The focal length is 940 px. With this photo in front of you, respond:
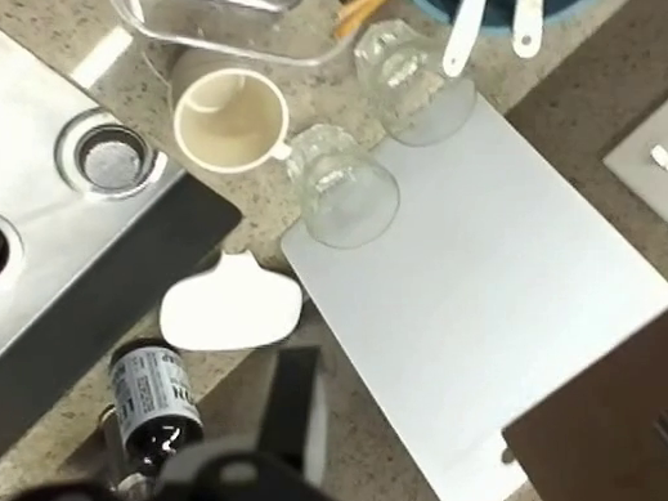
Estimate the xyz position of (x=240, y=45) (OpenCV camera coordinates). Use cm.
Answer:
(-7.9, -17.4, 82.4)

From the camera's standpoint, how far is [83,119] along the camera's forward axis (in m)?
0.99

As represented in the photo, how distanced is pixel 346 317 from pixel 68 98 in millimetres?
366

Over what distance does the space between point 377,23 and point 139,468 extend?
45.5 centimetres

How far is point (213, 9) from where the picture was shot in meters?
0.80

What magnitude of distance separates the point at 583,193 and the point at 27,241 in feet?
1.94

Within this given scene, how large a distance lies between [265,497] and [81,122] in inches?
36.38

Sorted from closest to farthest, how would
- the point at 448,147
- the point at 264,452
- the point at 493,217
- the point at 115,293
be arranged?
the point at 264,452 < the point at 493,217 < the point at 448,147 < the point at 115,293

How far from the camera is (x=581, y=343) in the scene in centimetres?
71.0

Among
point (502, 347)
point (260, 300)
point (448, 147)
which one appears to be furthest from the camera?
point (260, 300)

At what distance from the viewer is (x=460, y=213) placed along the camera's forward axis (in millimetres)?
823

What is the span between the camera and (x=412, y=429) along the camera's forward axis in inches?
30.12

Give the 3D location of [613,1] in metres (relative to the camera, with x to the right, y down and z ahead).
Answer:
(0.270, -0.239, 0.904)

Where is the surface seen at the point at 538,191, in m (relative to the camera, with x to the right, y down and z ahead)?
(0.173, -0.050, 0.789)

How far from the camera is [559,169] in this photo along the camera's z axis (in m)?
0.85

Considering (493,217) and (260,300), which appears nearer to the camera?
(493,217)

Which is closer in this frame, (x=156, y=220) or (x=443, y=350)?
(x=443, y=350)

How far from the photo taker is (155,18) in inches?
31.11

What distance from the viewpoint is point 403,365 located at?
795 millimetres

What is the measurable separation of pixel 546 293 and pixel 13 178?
0.57m

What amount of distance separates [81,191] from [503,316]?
1.629 feet

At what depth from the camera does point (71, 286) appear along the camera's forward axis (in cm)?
108.1
